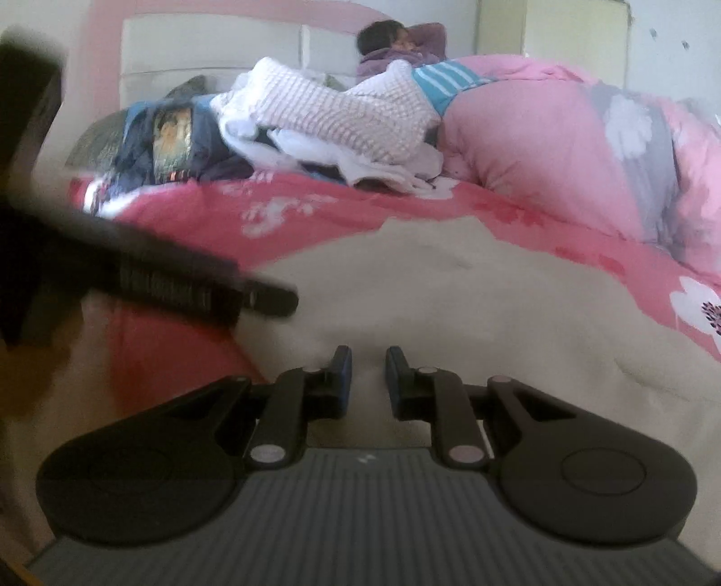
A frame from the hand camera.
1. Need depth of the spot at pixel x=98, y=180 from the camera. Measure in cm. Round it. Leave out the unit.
45
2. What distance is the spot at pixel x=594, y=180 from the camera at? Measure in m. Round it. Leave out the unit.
0.42
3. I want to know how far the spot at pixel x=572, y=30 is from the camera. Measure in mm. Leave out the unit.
1351
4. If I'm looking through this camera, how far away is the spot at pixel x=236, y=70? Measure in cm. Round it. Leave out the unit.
85
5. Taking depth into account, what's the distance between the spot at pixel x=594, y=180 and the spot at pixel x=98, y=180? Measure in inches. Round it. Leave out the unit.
33
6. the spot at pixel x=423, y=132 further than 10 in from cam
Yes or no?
Yes
